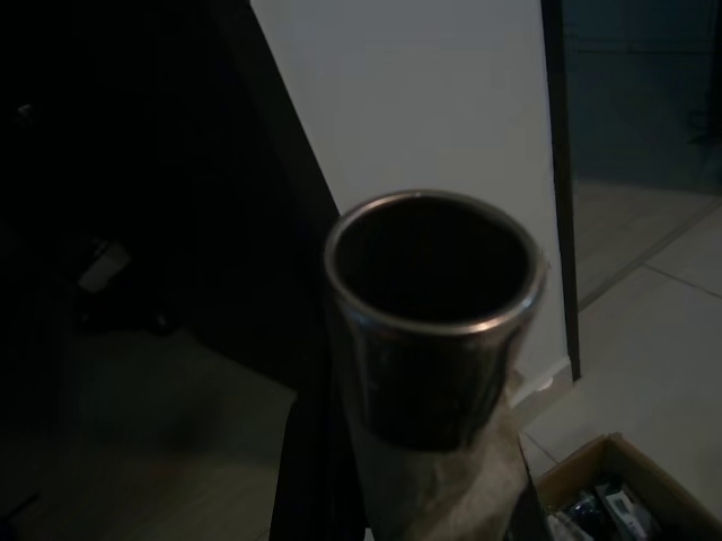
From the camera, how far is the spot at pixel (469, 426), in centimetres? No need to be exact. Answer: 6 cm
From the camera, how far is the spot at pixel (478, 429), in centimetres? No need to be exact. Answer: 6 cm
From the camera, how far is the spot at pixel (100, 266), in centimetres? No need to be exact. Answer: 108 cm
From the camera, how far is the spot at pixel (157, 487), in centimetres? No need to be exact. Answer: 82 cm
